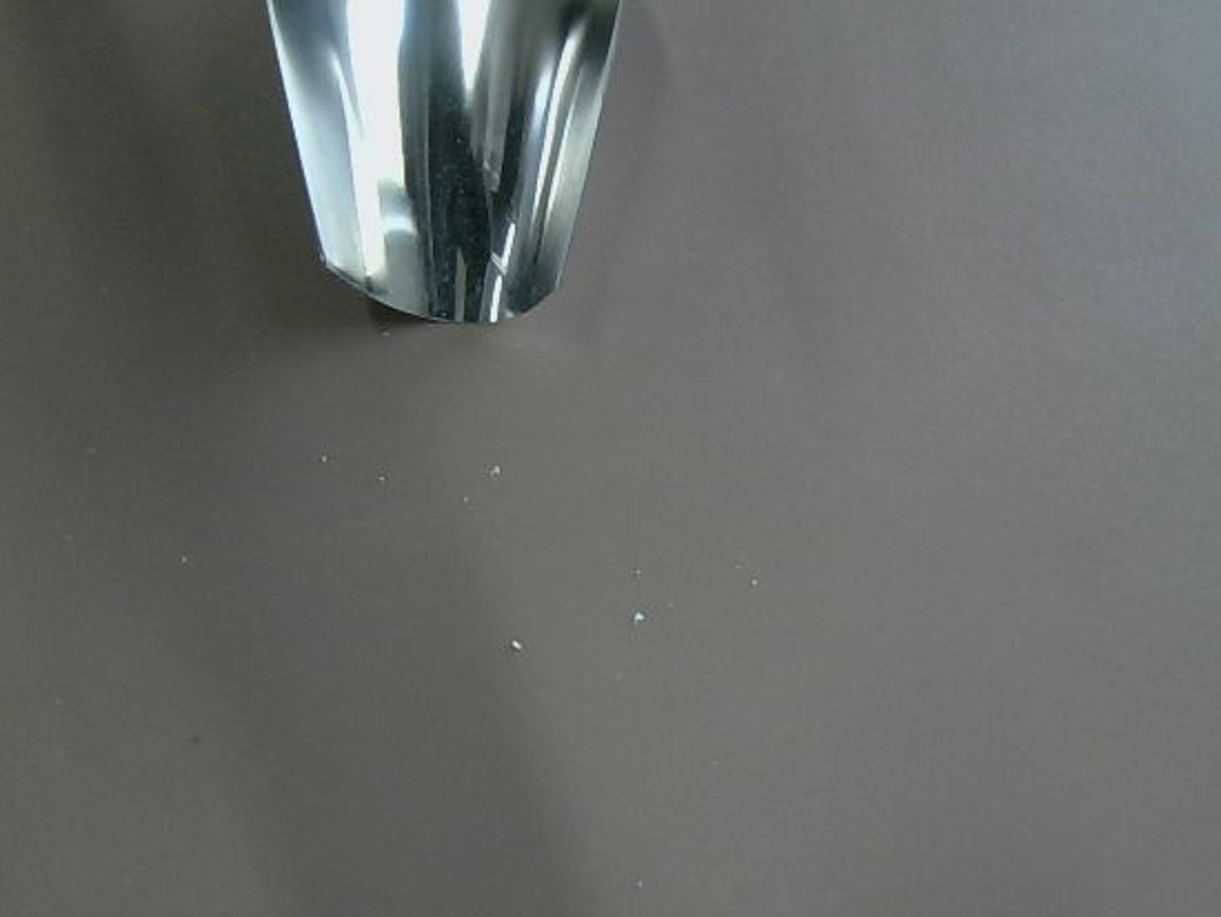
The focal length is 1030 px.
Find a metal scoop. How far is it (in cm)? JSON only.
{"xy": [438, 109], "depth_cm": 29.1}
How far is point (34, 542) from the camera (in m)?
0.322
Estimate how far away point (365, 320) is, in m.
0.319
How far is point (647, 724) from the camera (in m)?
0.329
